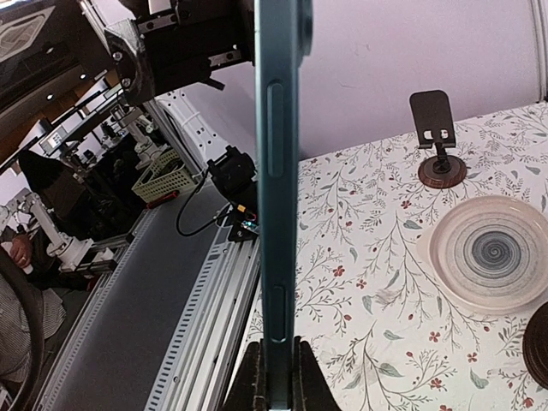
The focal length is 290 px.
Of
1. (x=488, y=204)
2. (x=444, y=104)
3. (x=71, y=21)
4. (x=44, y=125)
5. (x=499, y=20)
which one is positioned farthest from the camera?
(x=44, y=125)

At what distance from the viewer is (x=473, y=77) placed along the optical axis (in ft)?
1.759

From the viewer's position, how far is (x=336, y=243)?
1.549 feet

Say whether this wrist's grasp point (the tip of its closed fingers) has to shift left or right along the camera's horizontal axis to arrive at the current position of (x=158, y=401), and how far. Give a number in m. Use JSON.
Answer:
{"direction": "left", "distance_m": 0.189}

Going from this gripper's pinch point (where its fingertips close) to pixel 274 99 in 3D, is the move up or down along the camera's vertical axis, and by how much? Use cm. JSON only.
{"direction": "up", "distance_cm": 7.3}

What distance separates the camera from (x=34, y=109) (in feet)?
11.974

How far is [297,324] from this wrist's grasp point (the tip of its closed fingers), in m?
0.321

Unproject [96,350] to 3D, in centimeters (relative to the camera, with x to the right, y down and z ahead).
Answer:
(-41.2, 33.8, 52.8)

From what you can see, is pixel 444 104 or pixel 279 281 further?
pixel 444 104

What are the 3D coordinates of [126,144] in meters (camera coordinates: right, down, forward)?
(-1.903, -0.766, 3.361)

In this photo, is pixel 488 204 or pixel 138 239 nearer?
pixel 488 204

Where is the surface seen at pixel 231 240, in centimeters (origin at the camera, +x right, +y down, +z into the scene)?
(-9.1, 7.5, 60.4)

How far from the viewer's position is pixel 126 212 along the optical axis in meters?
3.330

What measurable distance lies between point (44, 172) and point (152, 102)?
7.510 ft

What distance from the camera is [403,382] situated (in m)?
0.262

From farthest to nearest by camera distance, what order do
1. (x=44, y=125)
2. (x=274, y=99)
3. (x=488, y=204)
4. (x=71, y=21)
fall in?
(x=44, y=125), (x=71, y=21), (x=488, y=204), (x=274, y=99)

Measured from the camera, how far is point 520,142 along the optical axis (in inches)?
16.27

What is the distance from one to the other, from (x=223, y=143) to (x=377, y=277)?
1.230ft

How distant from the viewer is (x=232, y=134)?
0.810 metres

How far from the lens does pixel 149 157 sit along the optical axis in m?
1.347

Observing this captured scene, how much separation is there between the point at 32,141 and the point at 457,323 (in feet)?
12.936

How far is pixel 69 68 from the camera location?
13.588 ft

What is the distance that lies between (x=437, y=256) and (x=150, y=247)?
2.309 ft

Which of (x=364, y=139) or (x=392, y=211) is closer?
(x=392, y=211)

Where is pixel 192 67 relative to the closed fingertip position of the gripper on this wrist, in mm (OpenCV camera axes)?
(-67, -160, 114)

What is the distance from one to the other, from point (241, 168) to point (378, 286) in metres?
0.338

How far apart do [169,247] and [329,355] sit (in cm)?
50.8
